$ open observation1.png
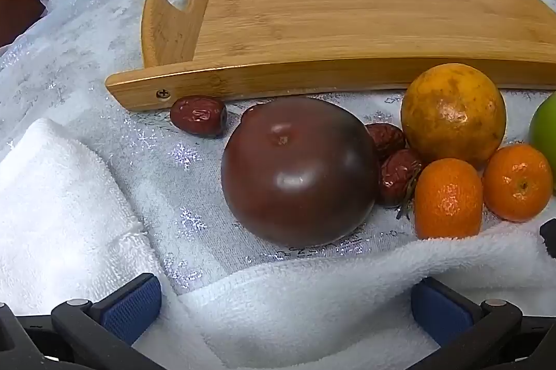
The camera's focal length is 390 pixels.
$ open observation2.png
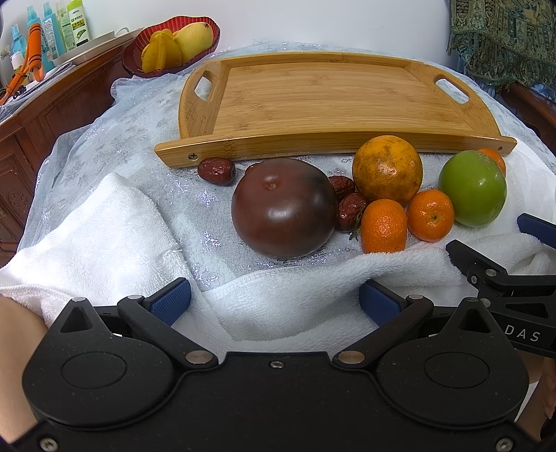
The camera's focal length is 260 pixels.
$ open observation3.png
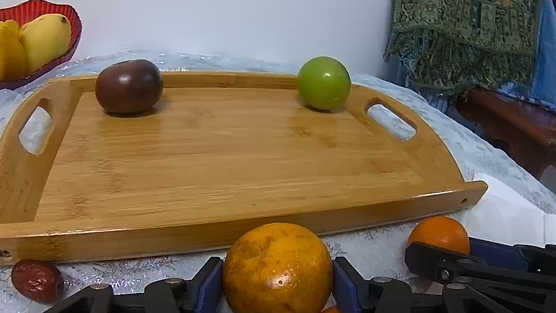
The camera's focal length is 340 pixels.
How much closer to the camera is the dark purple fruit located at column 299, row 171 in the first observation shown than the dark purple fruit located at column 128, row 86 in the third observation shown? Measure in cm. 13.0 cm
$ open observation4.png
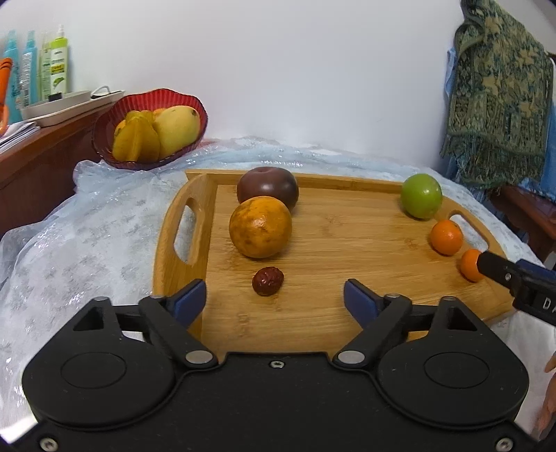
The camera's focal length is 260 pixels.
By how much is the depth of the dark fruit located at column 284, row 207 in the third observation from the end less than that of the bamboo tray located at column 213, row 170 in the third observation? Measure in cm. 10.0 cm
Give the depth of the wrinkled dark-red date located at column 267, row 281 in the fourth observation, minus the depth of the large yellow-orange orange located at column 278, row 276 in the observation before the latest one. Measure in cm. 5.2 cm
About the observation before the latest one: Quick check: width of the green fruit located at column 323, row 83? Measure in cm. about 5.9 cm
